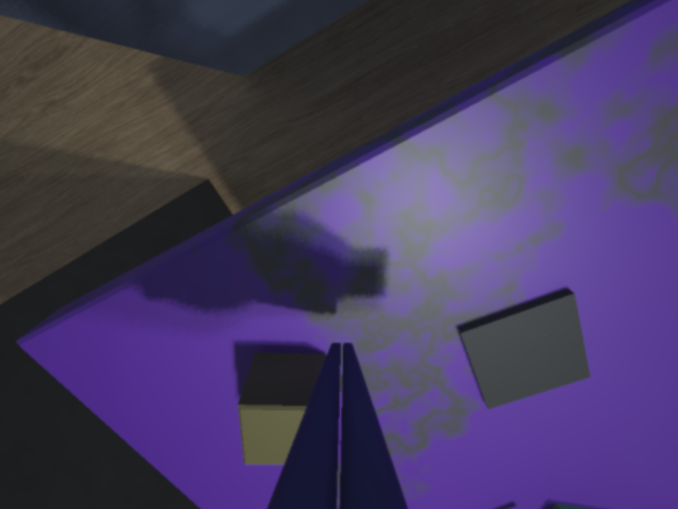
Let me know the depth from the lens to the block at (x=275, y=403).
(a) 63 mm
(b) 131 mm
b
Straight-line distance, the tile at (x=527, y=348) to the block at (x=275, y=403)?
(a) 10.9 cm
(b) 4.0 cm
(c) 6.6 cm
a
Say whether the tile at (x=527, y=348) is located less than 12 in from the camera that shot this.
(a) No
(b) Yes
b
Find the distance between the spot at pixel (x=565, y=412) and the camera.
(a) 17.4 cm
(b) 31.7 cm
a
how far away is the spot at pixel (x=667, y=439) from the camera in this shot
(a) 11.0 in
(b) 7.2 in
b
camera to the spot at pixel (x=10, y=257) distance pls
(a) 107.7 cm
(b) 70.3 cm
a
